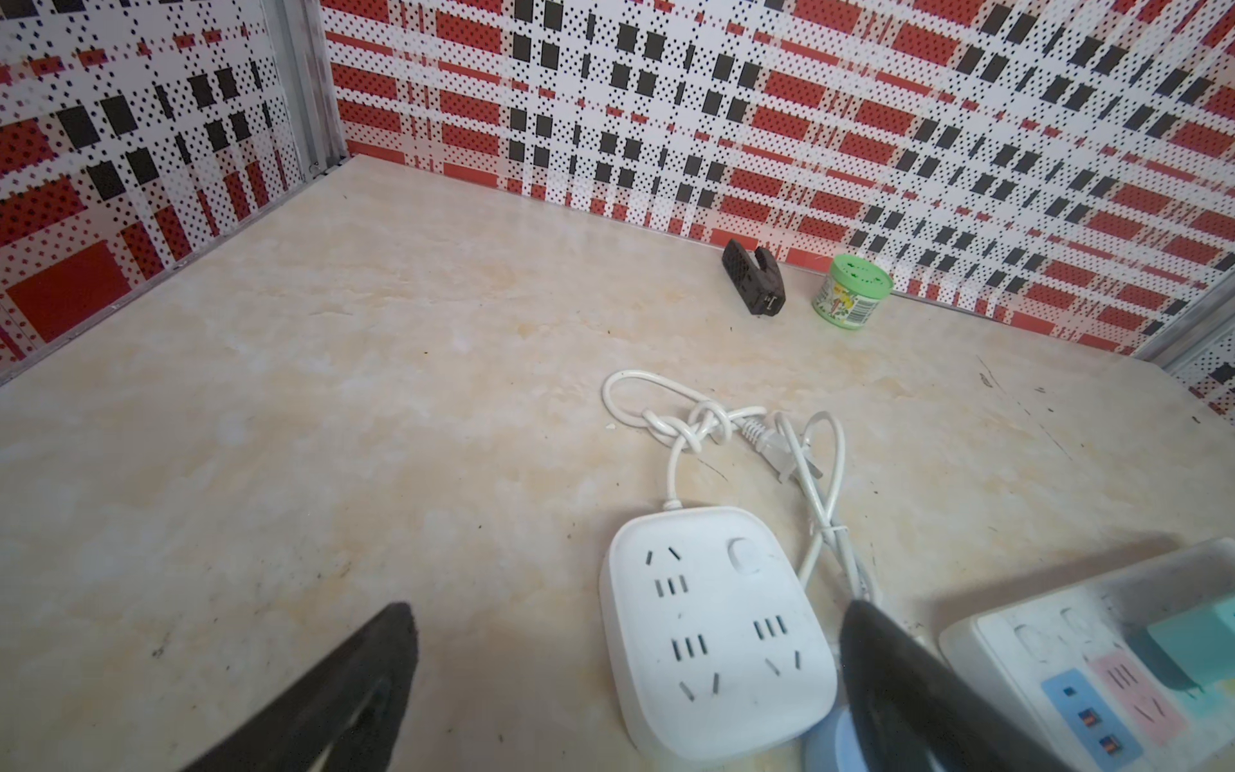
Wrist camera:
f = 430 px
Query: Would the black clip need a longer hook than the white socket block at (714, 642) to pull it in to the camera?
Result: yes
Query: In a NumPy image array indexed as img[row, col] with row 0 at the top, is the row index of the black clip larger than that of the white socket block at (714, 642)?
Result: no
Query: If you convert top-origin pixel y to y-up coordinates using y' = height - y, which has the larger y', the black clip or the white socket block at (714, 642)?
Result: the black clip
